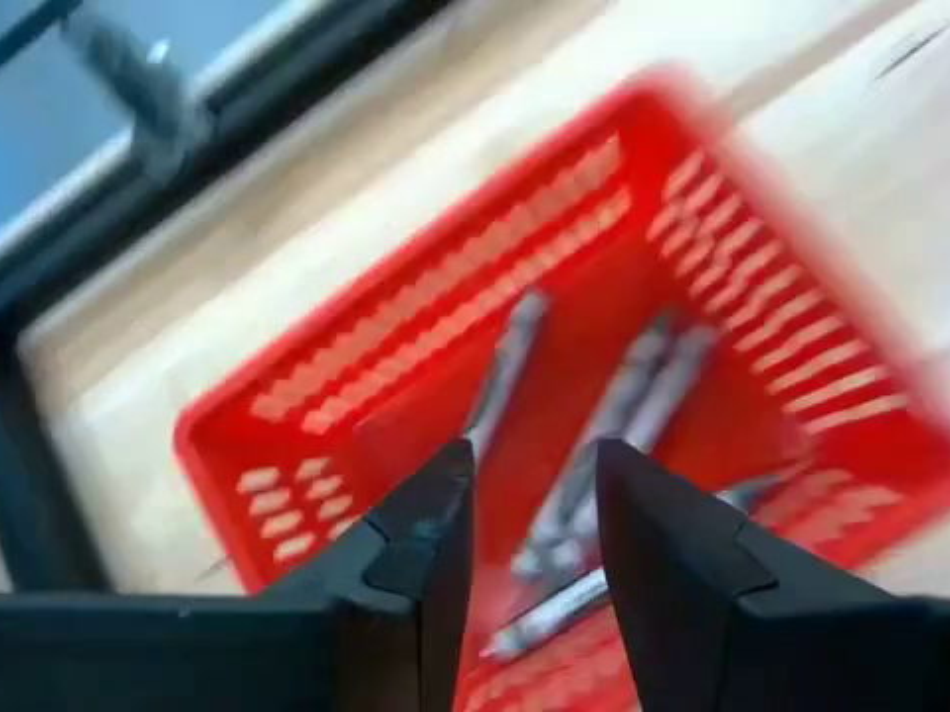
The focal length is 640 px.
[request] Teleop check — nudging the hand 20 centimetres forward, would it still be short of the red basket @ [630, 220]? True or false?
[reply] false
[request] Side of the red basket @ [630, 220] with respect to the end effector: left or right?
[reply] right
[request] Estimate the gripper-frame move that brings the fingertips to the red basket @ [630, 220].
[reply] 3.4 centimetres to the right, 3.0 centimetres up and 9.8 centimetres forward
